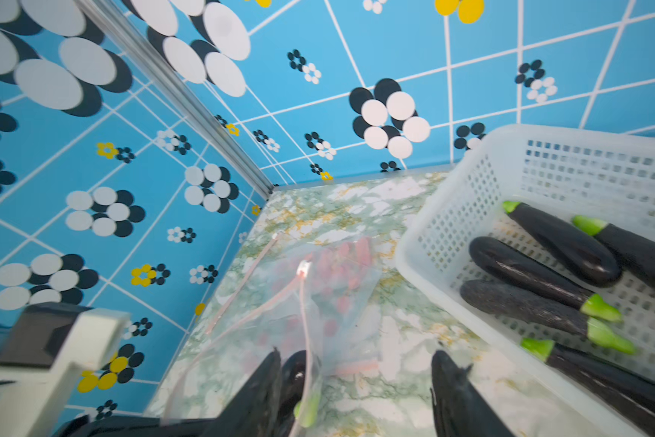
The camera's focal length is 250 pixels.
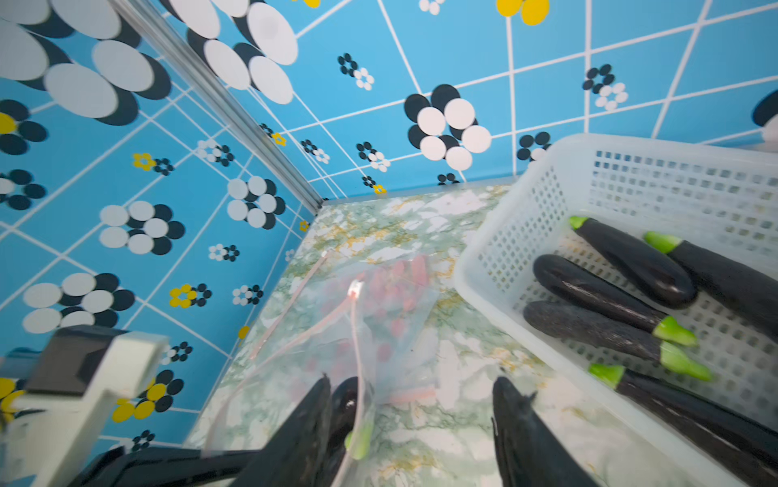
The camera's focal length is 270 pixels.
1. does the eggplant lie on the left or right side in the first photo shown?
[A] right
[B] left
A
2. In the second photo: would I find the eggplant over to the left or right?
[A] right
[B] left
A
